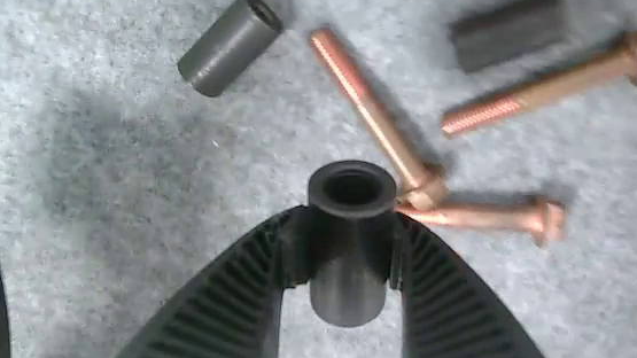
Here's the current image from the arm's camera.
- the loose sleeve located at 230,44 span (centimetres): 4
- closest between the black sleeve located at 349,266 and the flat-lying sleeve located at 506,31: black sleeve
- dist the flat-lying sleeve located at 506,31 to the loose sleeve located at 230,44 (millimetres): 89
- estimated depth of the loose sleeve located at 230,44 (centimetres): 17
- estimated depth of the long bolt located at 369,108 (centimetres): 18
